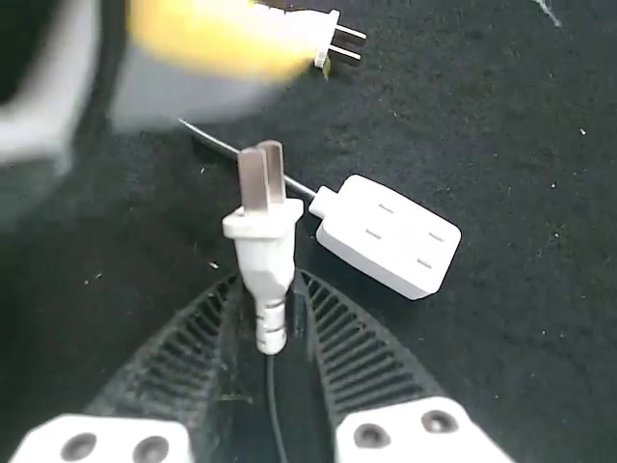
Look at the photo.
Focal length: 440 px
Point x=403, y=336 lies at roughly 17.3 cm from the camera.
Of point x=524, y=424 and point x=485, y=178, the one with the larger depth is point x=485, y=178.
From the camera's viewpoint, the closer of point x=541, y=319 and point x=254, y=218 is point x=254, y=218.
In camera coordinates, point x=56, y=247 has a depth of 15.9 cm.
